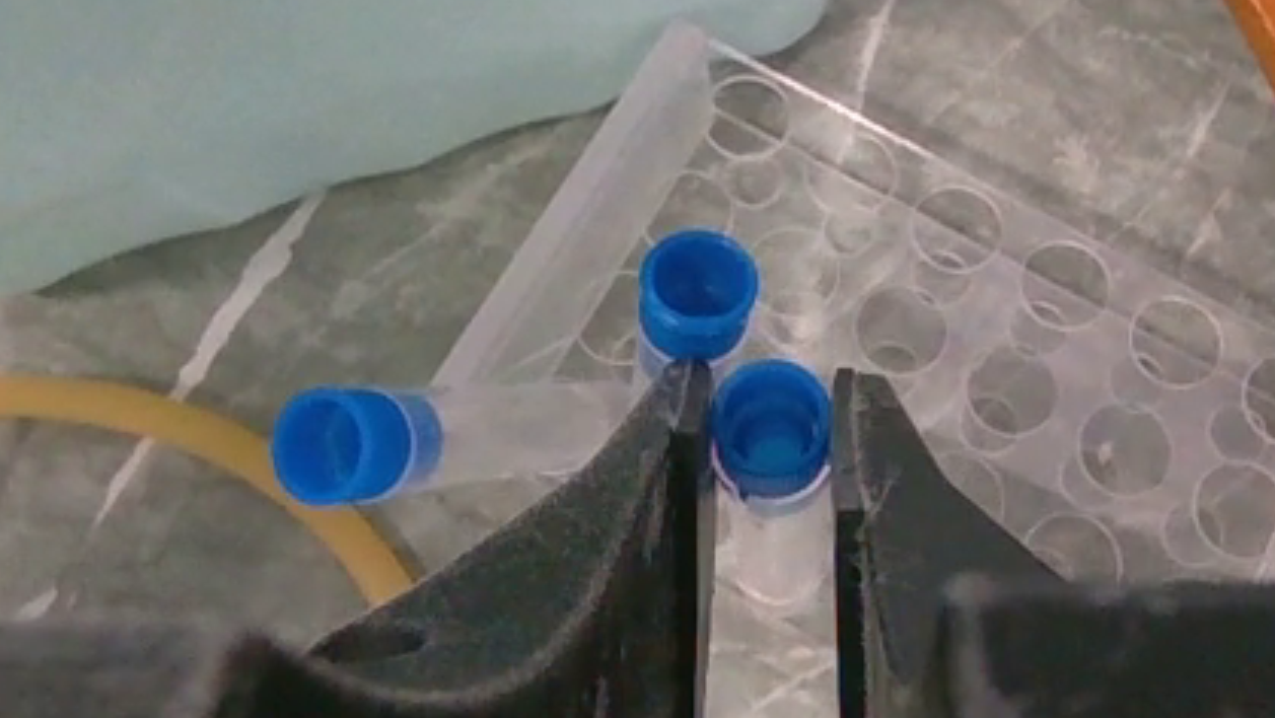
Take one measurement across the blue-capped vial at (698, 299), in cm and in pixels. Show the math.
True size ≈ 1.4 cm
Opposite edges: (697, 359), (701, 228)
Size in the image = √((701 - 697)² + (359 - 228)²) = 131 px
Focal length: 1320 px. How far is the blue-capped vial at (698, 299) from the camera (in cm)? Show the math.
Distance from the camera = focal length × true size / size in the image = 1320 × 1.4 / 131 = 14.1 cm
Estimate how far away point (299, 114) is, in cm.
19.2
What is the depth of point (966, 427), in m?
0.23
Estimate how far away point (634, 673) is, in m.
0.08
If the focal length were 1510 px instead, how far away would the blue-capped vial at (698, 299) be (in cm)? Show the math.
Distance from the camera = focal length × true size / size in the image = 1510 × 1.4 / 131 = 16.1 cm
